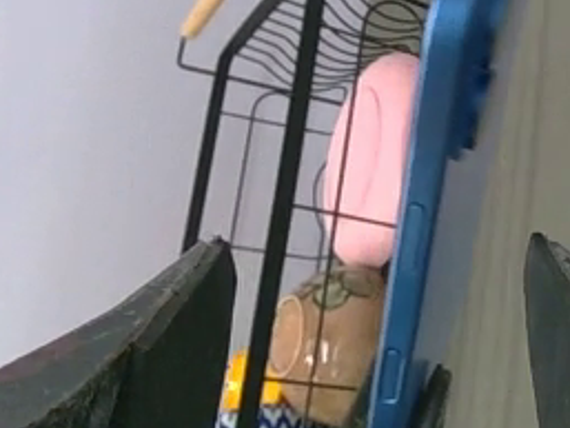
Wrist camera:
> Find the distance between the surface at column 32, row 105 and the camera. Reply in plain English.
It's 918 mm away.
> Distance of the surface at column 491, row 265 relative to the surface at column 18, row 29? Reply in plain English.
It comes to 573 mm.
> Give me the direct distance from the surface at column 83, row 340 to the surface at column 32, row 105. Reply in plain English.
Roughly 857 mm in a straight line.
> Camera distance of the surface at column 473, row 420? Reply in plain English.
That's 584 mm.
> am i right that the surface at column 491, row 265 is further from camera than the surface at column 45, row 36
No.
> How far back from the lens is the surface at column 336, row 347? Reply in plain English.
Roughly 669 mm.
